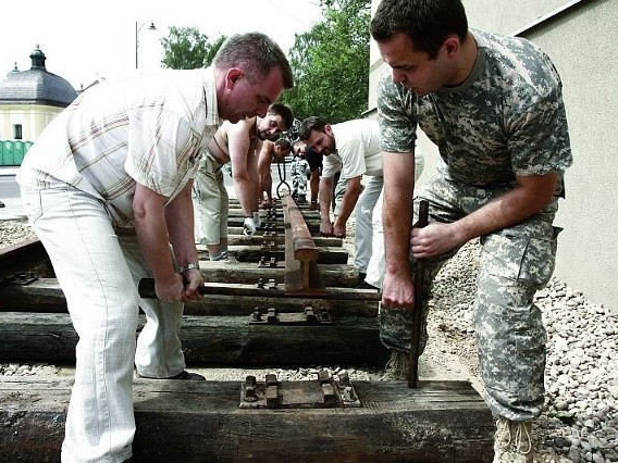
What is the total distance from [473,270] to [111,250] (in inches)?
187

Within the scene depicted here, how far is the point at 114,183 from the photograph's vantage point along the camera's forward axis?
2.16 meters

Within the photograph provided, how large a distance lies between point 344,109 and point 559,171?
29941 millimetres

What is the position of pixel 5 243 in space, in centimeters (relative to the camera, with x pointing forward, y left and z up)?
(743, 389, -16)

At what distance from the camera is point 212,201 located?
17.5ft

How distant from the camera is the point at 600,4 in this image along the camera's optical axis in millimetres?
4902

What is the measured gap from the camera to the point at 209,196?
17.6ft

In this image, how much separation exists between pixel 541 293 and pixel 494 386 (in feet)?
11.6

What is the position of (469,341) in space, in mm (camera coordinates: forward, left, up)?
(4293, -1189, -818)

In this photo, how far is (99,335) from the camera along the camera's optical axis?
1920 mm

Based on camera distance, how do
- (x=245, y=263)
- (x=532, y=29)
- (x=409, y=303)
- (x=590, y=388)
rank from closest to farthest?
1. (x=409, y=303)
2. (x=590, y=388)
3. (x=245, y=263)
4. (x=532, y=29)

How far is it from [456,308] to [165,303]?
9.85ft

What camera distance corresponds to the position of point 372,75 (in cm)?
1784

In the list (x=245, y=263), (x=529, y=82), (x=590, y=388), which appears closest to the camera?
(x=529, y=82)

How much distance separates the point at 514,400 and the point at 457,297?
330 cm

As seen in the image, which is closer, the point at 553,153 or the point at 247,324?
the point at 553,153

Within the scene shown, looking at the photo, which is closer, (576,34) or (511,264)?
(511,264)

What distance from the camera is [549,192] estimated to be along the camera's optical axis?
212 cm

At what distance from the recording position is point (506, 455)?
2113 millimetres

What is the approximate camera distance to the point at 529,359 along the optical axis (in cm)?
206

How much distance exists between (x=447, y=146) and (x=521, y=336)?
0.82 metres

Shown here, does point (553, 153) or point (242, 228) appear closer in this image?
point (553, 153)

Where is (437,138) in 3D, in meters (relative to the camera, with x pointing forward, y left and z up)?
(2.44, -0.54, 0.39)
